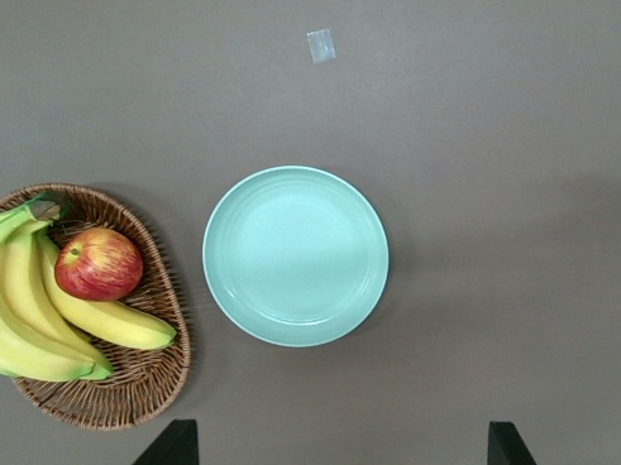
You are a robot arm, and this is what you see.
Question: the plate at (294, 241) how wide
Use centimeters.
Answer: 19.9 centimeters

